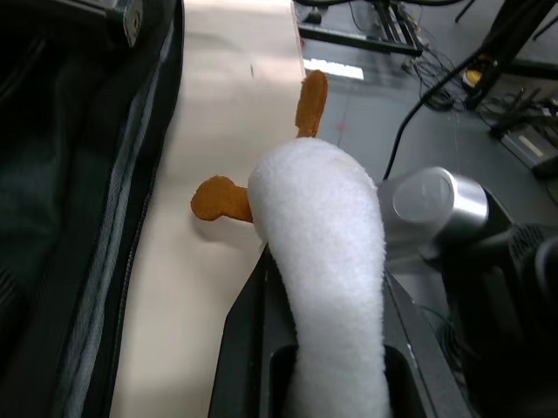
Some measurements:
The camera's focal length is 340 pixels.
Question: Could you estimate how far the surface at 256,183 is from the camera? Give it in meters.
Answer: Approximately 0.080 meters.

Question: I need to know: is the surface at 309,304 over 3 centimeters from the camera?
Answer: yes

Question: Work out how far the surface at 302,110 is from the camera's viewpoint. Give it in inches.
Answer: The surface at 302,110 sits about 4.8 inches away.

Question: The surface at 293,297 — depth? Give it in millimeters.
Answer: It's roughly 63 millimeters from the lens.

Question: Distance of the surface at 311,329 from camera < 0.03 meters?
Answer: no

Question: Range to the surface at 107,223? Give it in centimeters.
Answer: Maybe 11.4 centimeters.

